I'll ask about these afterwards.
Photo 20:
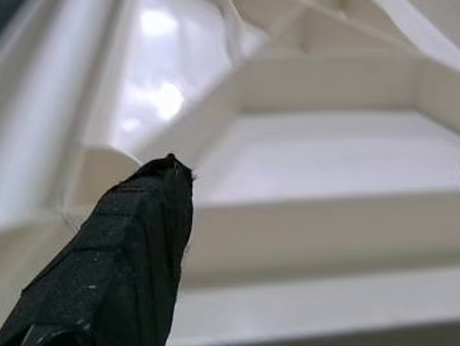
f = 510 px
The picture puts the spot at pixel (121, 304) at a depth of 0.072 meters.
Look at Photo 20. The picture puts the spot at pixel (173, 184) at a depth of 0.097 meters.
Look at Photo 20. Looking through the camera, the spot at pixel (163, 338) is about 0.088 meters away.
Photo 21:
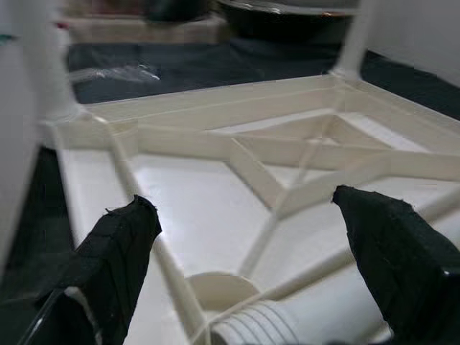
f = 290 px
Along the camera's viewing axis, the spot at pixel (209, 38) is 1.064 meters out.
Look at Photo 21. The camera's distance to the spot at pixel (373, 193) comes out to 0.089 meters.
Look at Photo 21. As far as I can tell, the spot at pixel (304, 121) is 0.414 meters from the camera.
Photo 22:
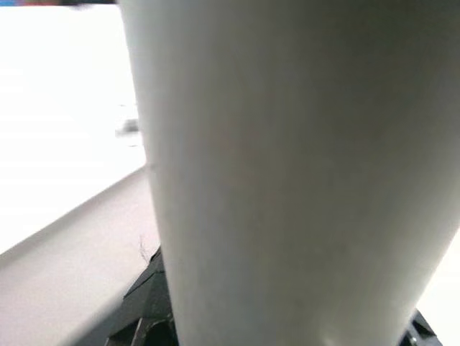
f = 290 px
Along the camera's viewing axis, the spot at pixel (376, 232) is 0.050 meters out.
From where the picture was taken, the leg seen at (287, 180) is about 0.046 meters away.
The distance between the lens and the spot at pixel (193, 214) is 0.055 meters.
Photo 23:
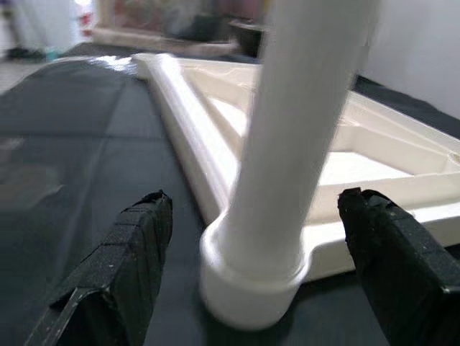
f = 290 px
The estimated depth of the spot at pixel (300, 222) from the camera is 0.125 meters.
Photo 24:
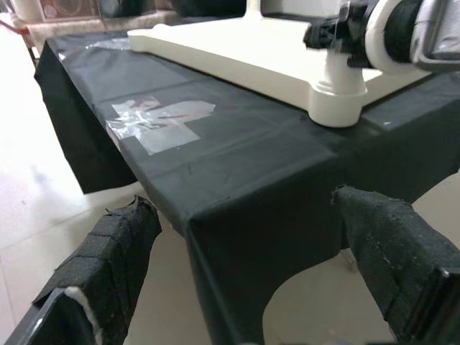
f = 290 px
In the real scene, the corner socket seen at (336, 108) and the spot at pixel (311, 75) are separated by 0.077 meters, point to point.
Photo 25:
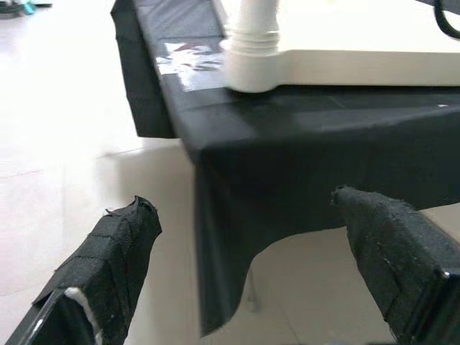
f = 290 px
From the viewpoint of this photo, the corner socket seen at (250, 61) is 0.234 meters away.
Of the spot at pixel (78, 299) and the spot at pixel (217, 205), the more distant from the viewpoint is the spot at pixel (217, 205).
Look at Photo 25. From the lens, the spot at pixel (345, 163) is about 0.234 meters away.
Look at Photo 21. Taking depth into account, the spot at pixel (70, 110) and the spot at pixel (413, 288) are 0.362 meters apart.
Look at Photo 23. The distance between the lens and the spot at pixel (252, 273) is 0.131 meters.
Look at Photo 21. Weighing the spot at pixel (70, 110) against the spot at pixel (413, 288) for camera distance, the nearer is the spot at pixel (413, 288).
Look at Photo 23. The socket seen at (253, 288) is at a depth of 0.129 meters.
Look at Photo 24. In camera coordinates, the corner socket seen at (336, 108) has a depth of 0.306 meters.
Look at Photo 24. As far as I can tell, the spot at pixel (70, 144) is 0.945 meters from the camera.
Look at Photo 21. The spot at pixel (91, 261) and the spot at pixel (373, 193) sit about 0.080 meters from each other.
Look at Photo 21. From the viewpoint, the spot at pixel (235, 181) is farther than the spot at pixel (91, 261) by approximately 0.240 meters.
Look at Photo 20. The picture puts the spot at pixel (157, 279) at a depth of 0.086 meters.
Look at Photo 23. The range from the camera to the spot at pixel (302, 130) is 0.100 meters.
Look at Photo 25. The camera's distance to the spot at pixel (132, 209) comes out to 0.087 meters.
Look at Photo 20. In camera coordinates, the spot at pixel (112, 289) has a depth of 0.069 meters.
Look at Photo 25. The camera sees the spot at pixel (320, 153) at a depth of 0.223 meters.
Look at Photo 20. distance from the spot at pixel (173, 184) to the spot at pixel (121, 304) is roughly 0.030 meters
